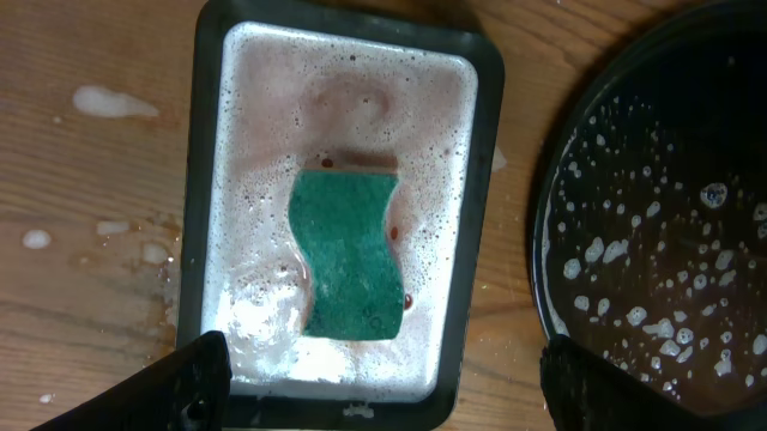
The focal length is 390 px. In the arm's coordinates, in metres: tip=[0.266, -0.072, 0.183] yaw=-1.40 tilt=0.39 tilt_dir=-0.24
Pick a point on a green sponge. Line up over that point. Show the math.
Green sponge: at (339, 199)
Going straight down, the gripper lands at: (346, 242)
Error right in the picture ≈ -0.004 m
Error up in the picture ≈ 0.028 m
Picture right, in the arm's axes = (cos(yaw), sin(yaw)) = (cos(-1.40), sin(-1.40)) = (0.170, -0.985)
Picture up, in the arm's axes = (-sin(yaw), cos(yaw)) = (0.985, 0.170)
Move = error right × picture right + error up × picture up = -0.004 × (0.170, -0.985) + 0.028 × (0.985, 0.170) = (0.027, 0.009) m
Target = tip + move = (0.266, -0.072) + (0.027, 0.009) = (0.293, -0.063) m
Distance to move = √(0.027² + 0.009²) = 0.028 m
Lined up before the move (within 0.02 m)? 0.028 ≥ 0.02, so no
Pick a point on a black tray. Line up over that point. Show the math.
Black tray: at (270, 412)
Going straight down, the gripper lands at: (346, 242)
Error right in the picture ≈ -0.052 m
Error up in the picture ≈ -0.121 m
Picture right, in the arm's axes = (cos(yaw), sin(yaw)) = (cos(-1.40), sin(-1.40)) = (0.170, -0.985)
Picture up, in the arm's axes = (-sin(yaw), cos(yaw)) = (0.985, 0.170)
Move = error right × picture right + error up × picture up = -0.052 × (0.170, -0.985) + (-0.121) × (0.985, 0.170) = (-0.128, 0.031) m
Target = tip + move = (0.266, -0.072) + (-0.128, 0.031) = (0.138, -0.041) m
Distance to move = √((-0.128)² + 0.031²) = 0.132 m
Lined up before the move (within 0.02 m)? 0.132 ≥ 0.02, so no
